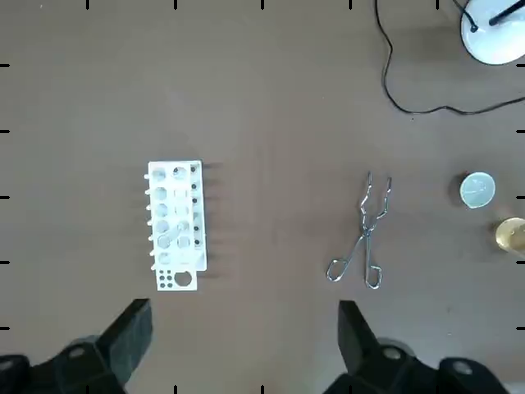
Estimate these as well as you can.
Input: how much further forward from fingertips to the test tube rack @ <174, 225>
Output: 37.9 cm
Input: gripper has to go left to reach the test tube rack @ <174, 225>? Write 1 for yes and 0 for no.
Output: 1
